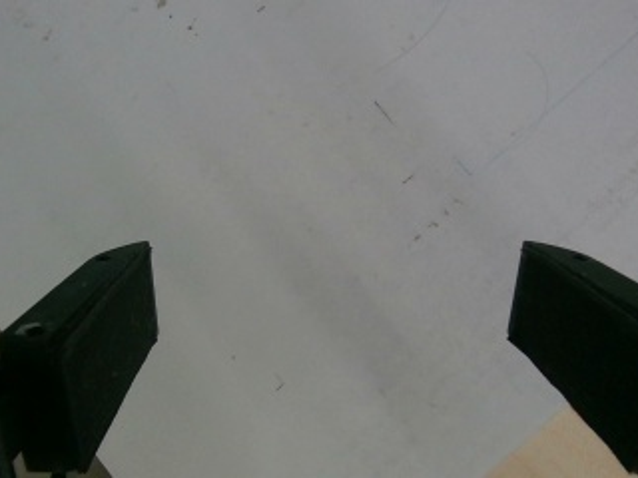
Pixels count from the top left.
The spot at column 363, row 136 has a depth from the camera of 9.4 inches.
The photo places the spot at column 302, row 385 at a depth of 9.0 inches.
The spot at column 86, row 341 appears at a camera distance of 2.6 inches.
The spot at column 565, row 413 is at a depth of 9.3 inches.
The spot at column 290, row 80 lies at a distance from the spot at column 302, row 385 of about 6.5 inches.
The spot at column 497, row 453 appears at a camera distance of 9.0 inches.
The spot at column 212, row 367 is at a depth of 9.0 inches.
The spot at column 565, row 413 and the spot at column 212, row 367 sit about 7.4 inches from each other.
